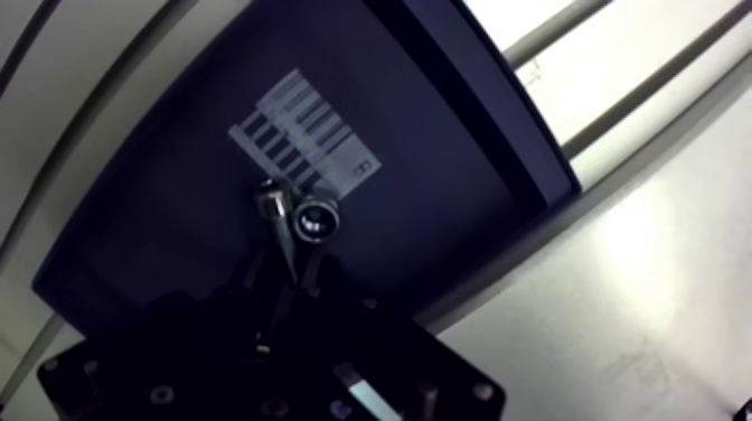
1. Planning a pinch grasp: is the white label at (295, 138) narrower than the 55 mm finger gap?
yep
